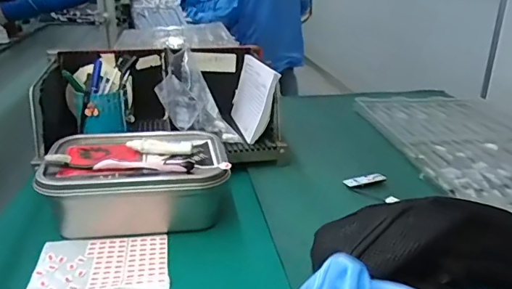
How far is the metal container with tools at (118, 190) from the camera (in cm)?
63.1
